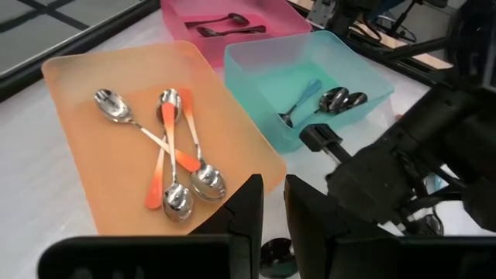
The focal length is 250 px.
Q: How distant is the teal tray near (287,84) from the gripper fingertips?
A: 38.5 centimeters
